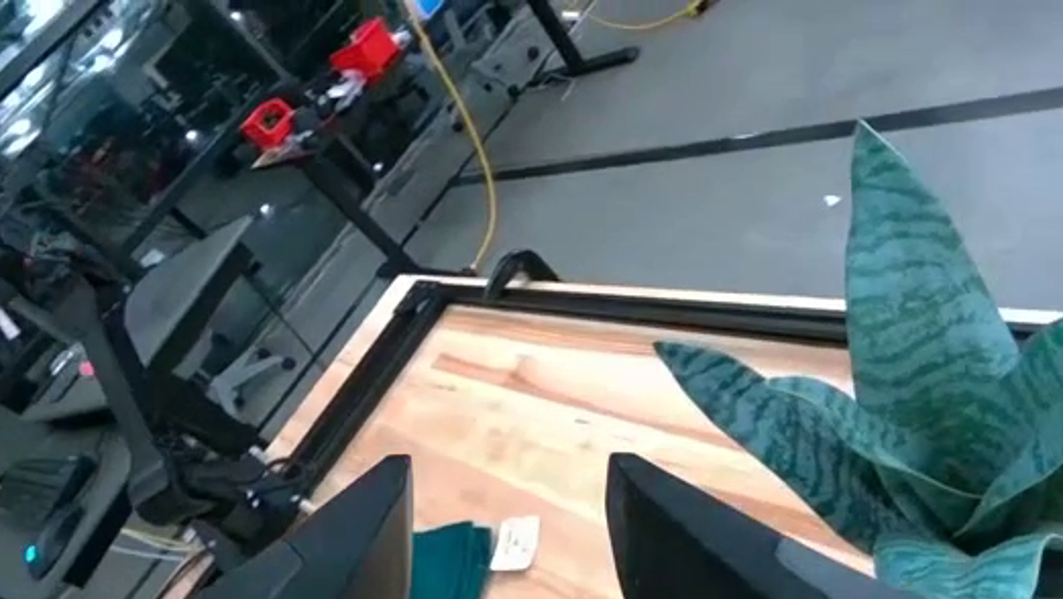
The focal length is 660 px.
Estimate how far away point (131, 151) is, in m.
3.532
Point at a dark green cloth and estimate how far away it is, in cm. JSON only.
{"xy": [451, 549], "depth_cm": 56.6}
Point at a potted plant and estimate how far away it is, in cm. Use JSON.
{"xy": [970, 459], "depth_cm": 24.5}
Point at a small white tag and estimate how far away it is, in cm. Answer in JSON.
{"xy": [518, 530], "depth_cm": 55.3}
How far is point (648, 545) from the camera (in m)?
0.087
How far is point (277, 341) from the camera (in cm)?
361.5
